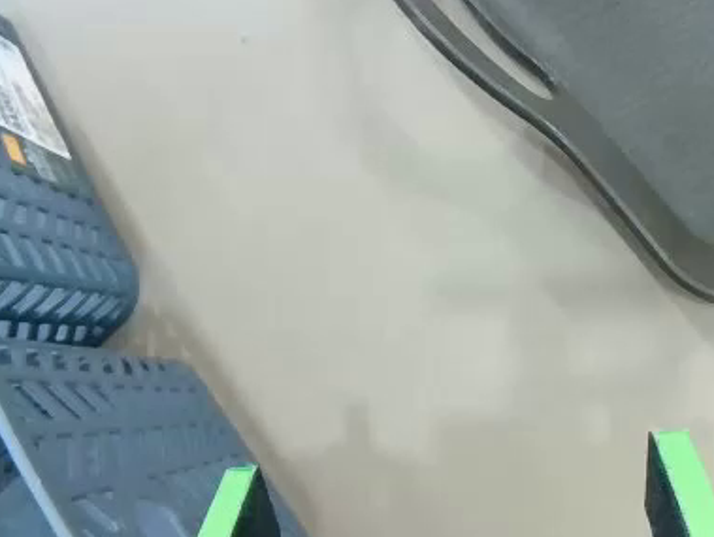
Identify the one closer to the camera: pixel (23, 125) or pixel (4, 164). Pixel (4, 164)
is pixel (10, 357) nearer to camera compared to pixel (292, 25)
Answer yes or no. Yes
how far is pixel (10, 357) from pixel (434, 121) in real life Roughly 7 inches
